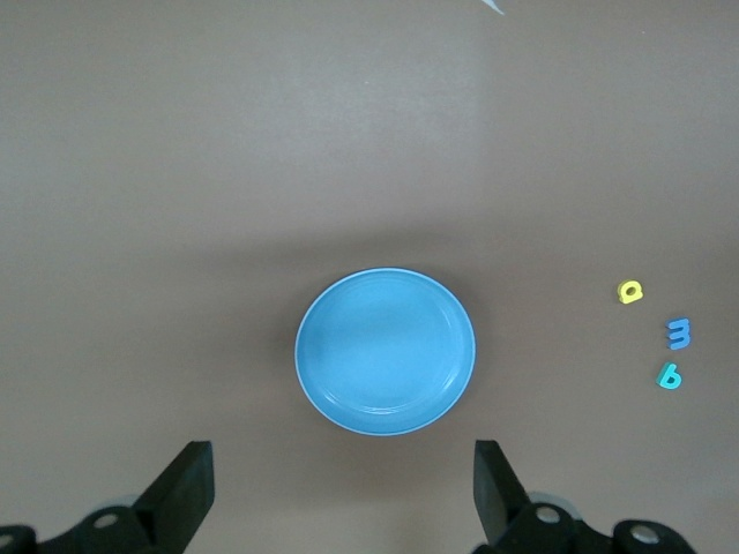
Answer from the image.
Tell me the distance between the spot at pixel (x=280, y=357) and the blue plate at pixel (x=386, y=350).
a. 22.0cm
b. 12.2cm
b
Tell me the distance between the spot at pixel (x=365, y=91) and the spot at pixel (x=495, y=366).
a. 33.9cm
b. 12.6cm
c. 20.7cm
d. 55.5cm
a
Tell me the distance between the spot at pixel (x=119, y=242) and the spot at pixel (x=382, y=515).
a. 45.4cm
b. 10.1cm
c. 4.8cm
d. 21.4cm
a
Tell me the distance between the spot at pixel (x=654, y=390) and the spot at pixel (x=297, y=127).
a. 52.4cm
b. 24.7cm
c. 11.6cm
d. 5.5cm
a
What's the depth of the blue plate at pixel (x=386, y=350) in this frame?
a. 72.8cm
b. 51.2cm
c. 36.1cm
b
